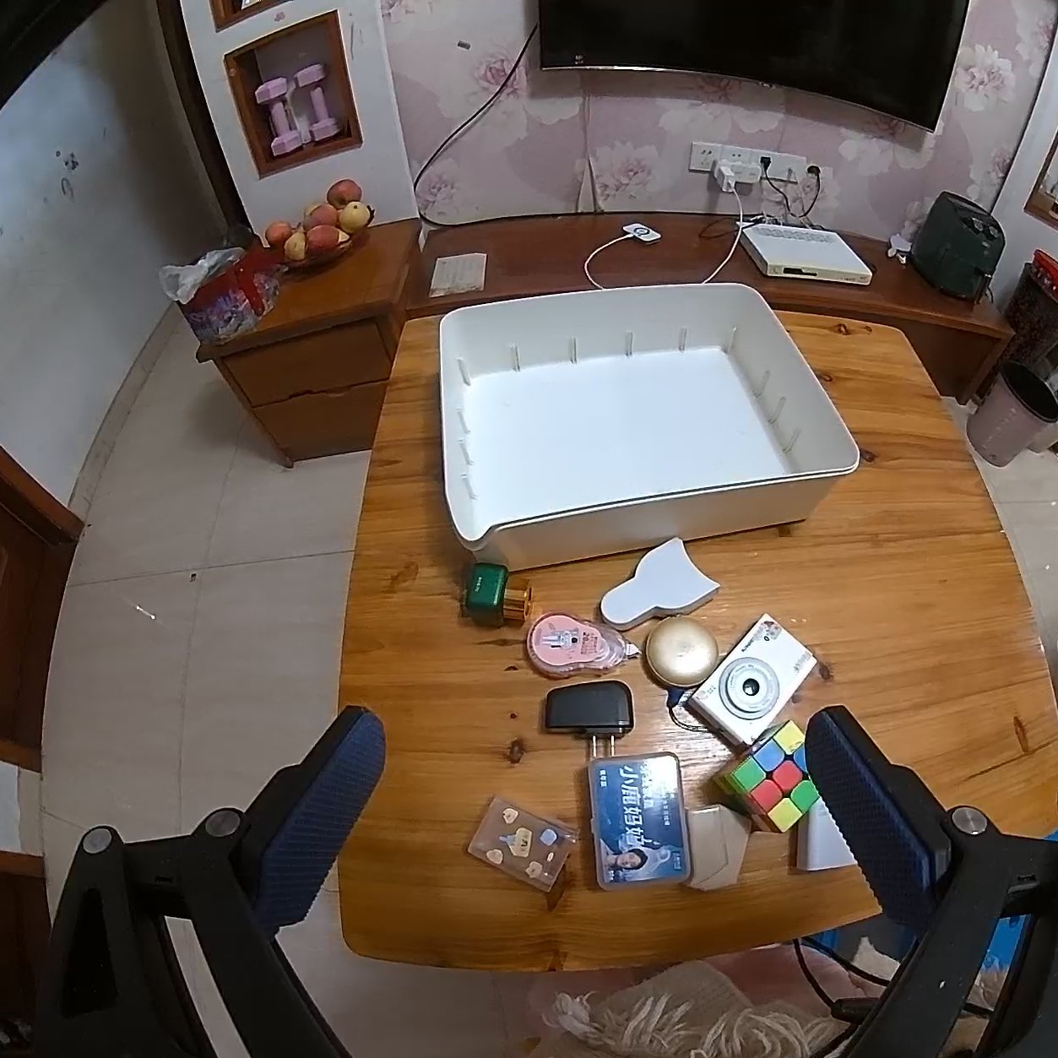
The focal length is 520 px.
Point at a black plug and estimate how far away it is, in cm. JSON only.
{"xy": [589, 708], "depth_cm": 37.9}
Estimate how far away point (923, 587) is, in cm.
45.0
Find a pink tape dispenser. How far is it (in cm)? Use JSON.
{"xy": [568, 647], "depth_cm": 40.3}
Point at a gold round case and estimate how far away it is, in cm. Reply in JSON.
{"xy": [680, 653], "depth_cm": 40.3}
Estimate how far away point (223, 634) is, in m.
1.070
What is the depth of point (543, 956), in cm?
31.6
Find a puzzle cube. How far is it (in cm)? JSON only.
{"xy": [767, 773], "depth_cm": 32.9}
